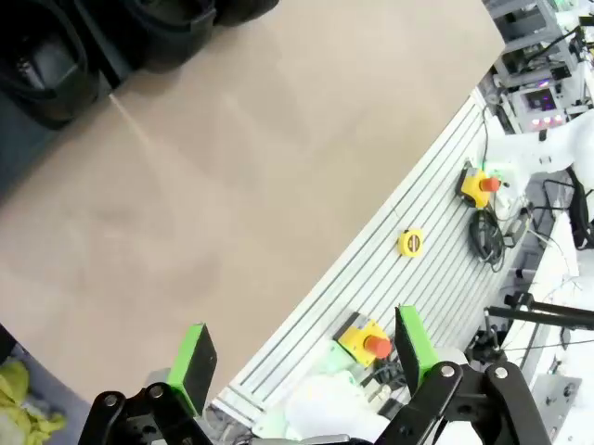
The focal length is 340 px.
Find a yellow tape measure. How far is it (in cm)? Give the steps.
Pixel: (411, 238)
Edge pixels: (409, 230), (409, 256)
Size in pixels = 256 - 230 = 26 px
True size ≈ 5.7 cm
Depth = focal length * true size / size in pixels = 340 * 5.7 / 26 = 74.5 cm
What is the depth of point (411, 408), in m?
0.079
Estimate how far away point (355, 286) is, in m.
0.669
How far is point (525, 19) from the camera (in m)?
1.863
